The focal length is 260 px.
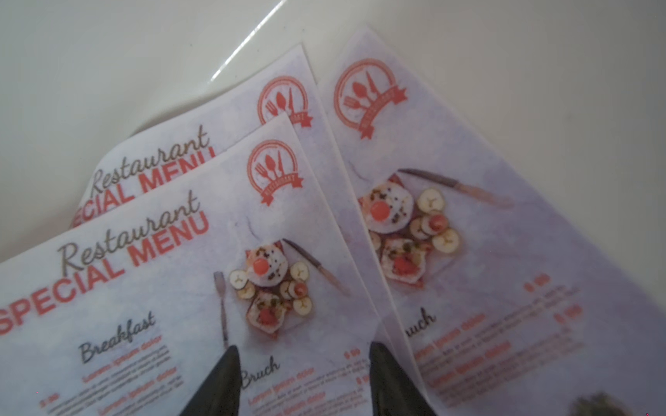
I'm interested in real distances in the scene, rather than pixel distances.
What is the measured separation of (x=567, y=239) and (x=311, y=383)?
0.092 m

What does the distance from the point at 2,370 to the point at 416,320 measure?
0.503 feet

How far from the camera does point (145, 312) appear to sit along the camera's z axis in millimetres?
94

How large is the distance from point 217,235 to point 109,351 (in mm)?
58

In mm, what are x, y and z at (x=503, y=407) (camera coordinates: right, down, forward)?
(54, 60, 88)

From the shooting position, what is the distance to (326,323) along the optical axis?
98 millimetres

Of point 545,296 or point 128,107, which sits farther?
point 128,107

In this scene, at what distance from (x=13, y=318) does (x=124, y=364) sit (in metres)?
0.045

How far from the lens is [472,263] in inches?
3.44

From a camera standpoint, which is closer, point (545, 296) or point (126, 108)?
point (545, 296)

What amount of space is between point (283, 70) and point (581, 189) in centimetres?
9.8

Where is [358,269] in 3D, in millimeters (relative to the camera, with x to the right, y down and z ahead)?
(9, 22, 98)

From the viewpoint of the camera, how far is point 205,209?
0.098 meters

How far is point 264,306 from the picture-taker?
98 millimetres

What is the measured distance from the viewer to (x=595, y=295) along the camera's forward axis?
0.078 meters

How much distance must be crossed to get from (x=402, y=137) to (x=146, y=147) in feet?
0.320

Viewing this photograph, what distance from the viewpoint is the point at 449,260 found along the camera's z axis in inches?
3.52

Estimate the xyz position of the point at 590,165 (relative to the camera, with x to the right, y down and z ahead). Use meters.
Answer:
(0.068, -0.010, 0.077)

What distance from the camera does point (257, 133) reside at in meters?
0.099

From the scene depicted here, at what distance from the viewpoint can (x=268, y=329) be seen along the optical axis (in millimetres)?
98
